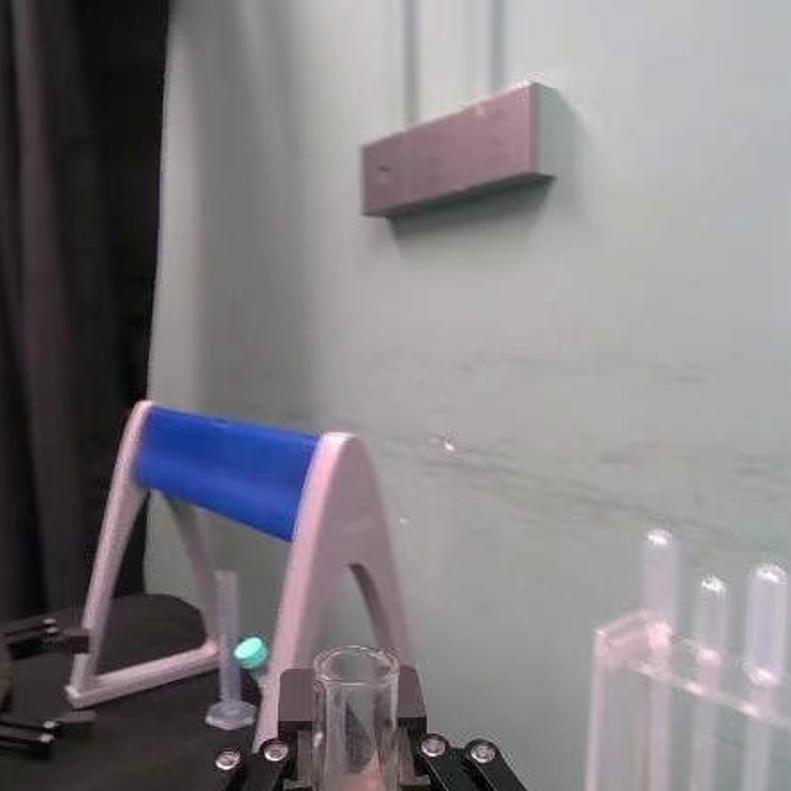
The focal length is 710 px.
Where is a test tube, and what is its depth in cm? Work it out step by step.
Pixel: (230, 712)
Opposite edges: (231, 573), (231, 729)
Apparent size = 729 − 573 = 156 px
Physical size ≈ 13.6 cm
Depth = focal length × physical size ÷ apparent size = 710 × 13.6 ÷ 156 = 61.9 cm
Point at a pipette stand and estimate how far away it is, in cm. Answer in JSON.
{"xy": [302, 488], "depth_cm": 44.7}
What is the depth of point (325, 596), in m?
0.427
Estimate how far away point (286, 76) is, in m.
1.056
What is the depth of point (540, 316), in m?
0.742
